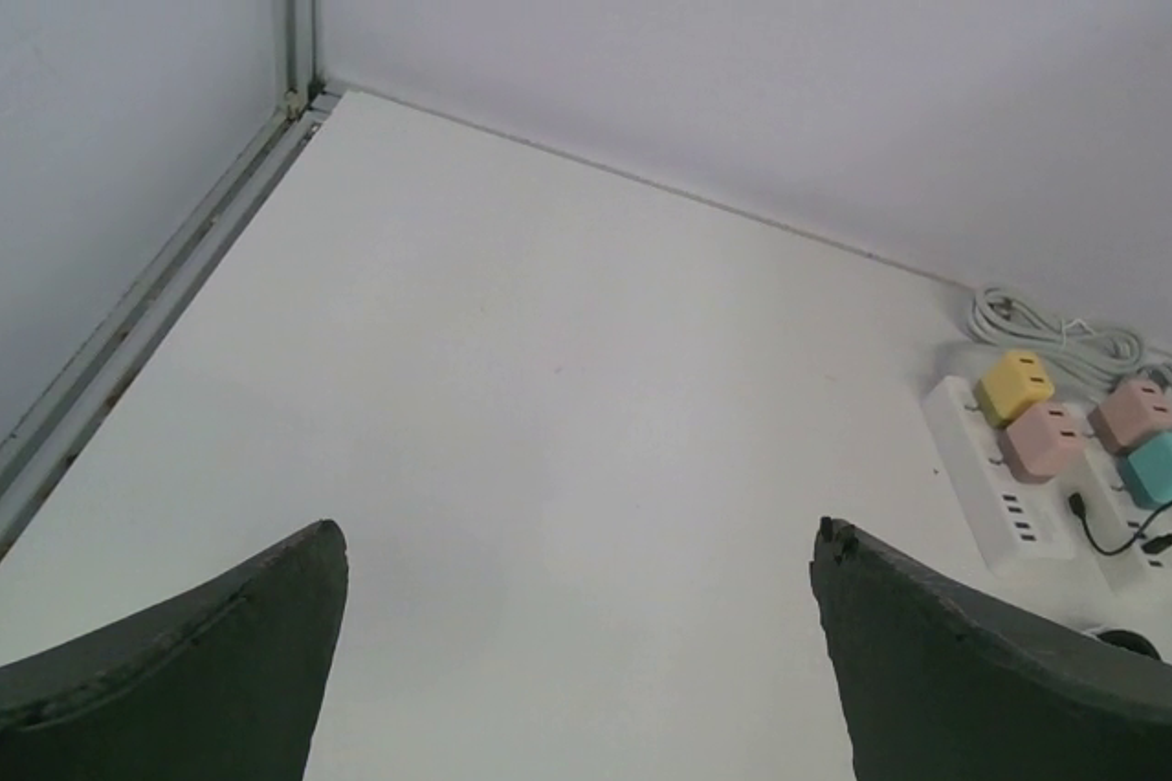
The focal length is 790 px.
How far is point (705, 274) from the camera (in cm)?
64.8
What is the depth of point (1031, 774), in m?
0.076
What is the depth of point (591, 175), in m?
0.682
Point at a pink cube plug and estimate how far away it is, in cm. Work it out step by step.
Position in the image: (1039, 440)
Edge pixels: (1018, 417), (1063, 468)
Size in the image = √((1063 − 1018)² + (468 − 417)²) = 68 px
True size ≈ 4.4 cm
Distance from the camera = focal length × true size / size in the image = 790 × 4.4 / 68 = 51.1 cm
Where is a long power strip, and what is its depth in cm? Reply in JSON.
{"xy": [1022, 523], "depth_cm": 52.8}
